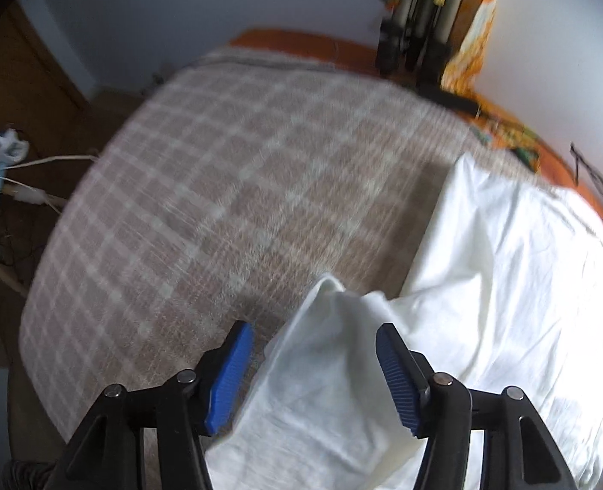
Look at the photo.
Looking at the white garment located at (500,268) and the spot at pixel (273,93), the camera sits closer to the white garment located at (500,268).
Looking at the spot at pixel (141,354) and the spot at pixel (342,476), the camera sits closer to the spot at pixel (342,476).
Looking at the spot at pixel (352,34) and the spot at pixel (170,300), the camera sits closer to the spot at pixel (170,300).
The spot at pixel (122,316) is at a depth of 7.3 inches.
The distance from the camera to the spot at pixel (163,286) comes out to 7.6 inches.
